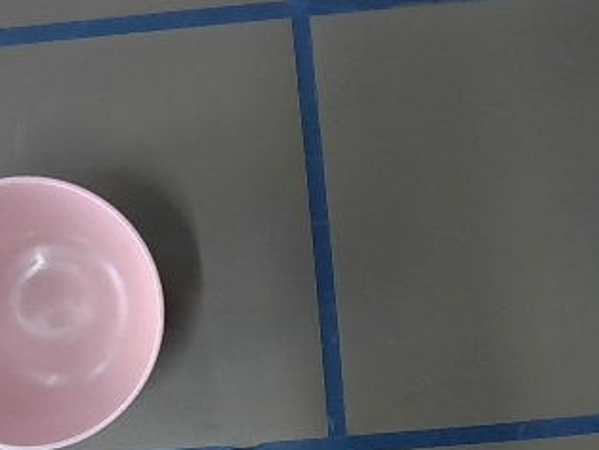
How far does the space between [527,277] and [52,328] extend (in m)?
0.26

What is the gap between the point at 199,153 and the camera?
484mm

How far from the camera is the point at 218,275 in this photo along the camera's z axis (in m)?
0.48

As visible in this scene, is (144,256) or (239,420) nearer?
(144,256)

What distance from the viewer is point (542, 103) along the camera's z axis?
48.6 cm

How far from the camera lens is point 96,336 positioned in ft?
1.54

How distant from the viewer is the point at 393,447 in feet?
1.56

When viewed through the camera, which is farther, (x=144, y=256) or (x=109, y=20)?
(x=109, y=20)

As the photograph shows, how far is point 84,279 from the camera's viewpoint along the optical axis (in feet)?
1.54

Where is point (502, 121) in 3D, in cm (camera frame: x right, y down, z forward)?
(10.9, -5.5, 48.5)

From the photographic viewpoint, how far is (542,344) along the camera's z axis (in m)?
0.48

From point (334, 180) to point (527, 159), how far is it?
104mm

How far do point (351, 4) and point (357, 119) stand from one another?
62mm

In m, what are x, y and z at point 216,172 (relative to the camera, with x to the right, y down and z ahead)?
(-0.045, -0.028, 0.483)

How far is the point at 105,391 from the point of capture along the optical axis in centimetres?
44.4

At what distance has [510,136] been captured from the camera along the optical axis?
0.48 metres

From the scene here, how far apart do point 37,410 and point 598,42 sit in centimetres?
35.6

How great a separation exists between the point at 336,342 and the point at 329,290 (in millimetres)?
28

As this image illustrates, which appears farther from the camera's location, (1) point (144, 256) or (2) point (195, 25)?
(2) point (195, 25)

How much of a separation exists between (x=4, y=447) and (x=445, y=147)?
0.905 ft

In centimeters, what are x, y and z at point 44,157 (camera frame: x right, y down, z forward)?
(-14.0, -3.7, 48.3)
